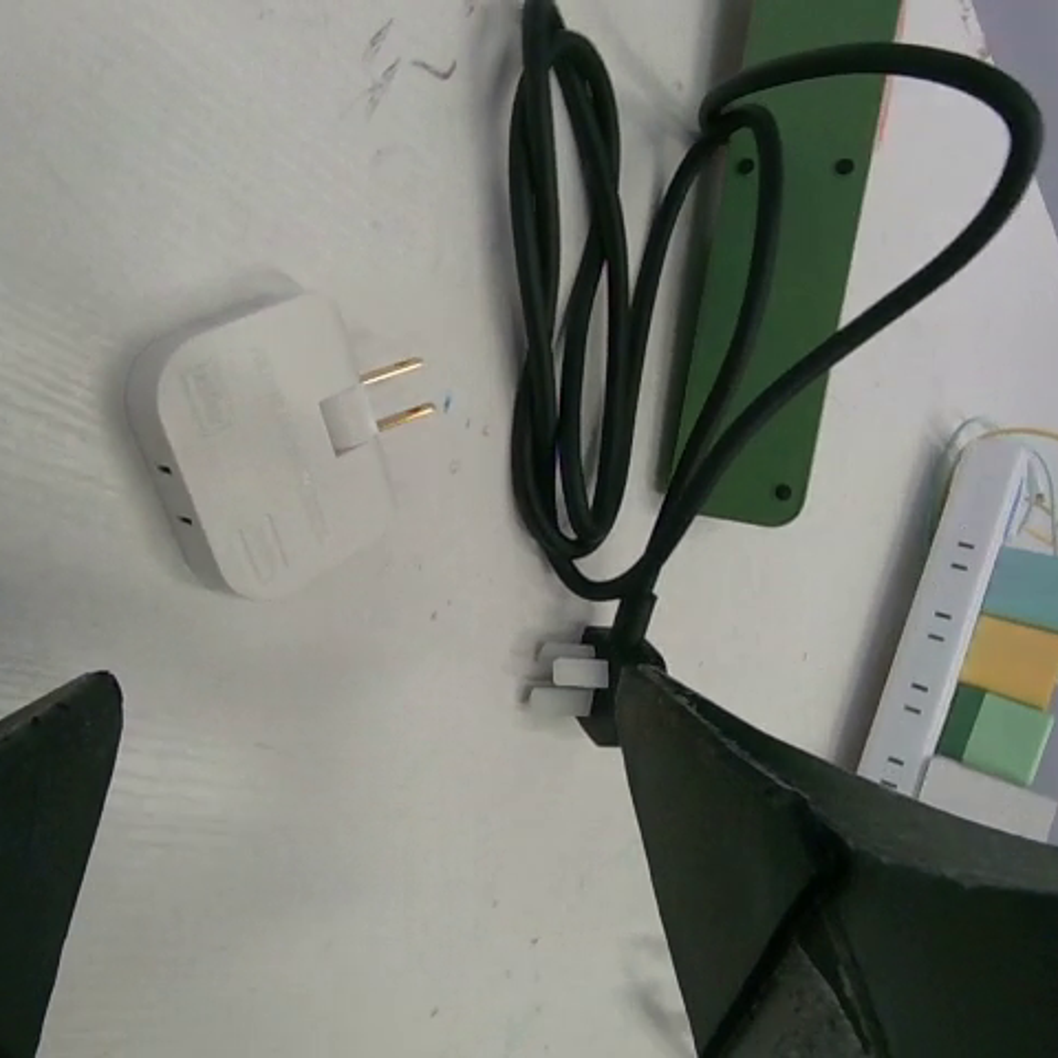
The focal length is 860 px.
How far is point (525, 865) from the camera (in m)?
0.307
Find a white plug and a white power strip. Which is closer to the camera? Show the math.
White plug: pixel (254, 419), depth ≈ 19.6 cm
White power strip: pixel (988, 483), depth ≈ 48.7 cm
Comparison: 19.6 < 48.7
Answer: white plug
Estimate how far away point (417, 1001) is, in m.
0.281
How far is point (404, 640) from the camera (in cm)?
25.4
